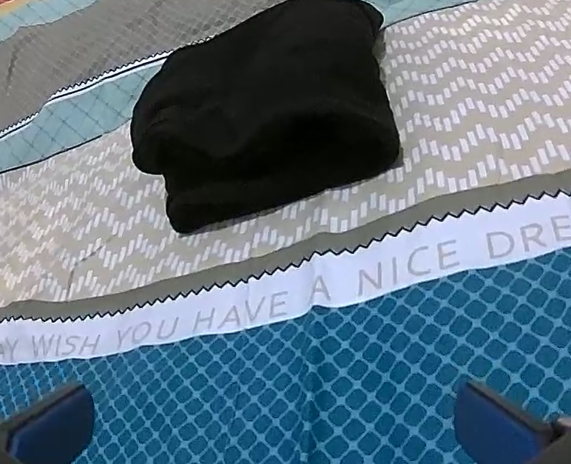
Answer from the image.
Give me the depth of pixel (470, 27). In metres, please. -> About 0.396 m.
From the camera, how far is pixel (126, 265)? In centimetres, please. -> About 37.8 cm.
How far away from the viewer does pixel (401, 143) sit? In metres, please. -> About 0.334 m.
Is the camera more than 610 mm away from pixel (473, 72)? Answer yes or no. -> No.
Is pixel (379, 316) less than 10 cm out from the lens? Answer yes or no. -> No.
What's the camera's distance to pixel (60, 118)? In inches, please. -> About 23.0 in.
